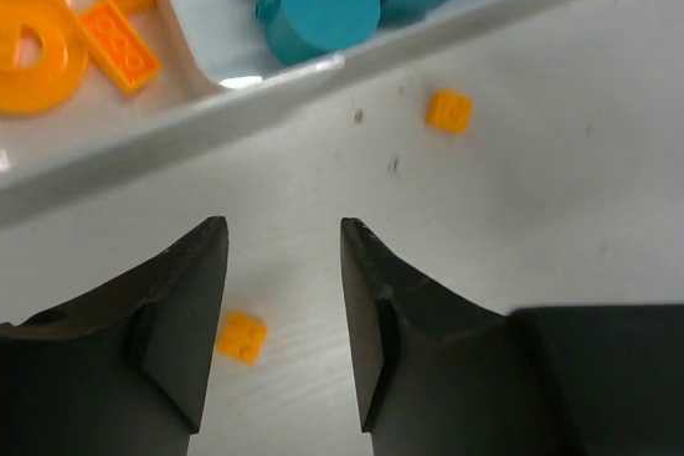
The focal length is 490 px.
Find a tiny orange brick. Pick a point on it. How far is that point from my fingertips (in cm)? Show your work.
Where the fingertips would meet: pixel (290, 227), depth ≈ 14.9 cm
Tiny orange brick: pixel (241, 337), depth ≈ 19.0 cm
Forward = object depth − fingertip depth = 19.0 − 14.9 = 4.1 cm
Right of the fingertips ≈ -2.1 cm
Down from the fingertips ≈ 4.7 cm
Total distance = √(forward² + right² + down²) = √(4.1² + (-2.1)² + 4.7²) = 6.6 cm
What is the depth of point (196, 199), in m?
0.196
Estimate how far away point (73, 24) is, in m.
0.179
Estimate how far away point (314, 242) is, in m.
0.206
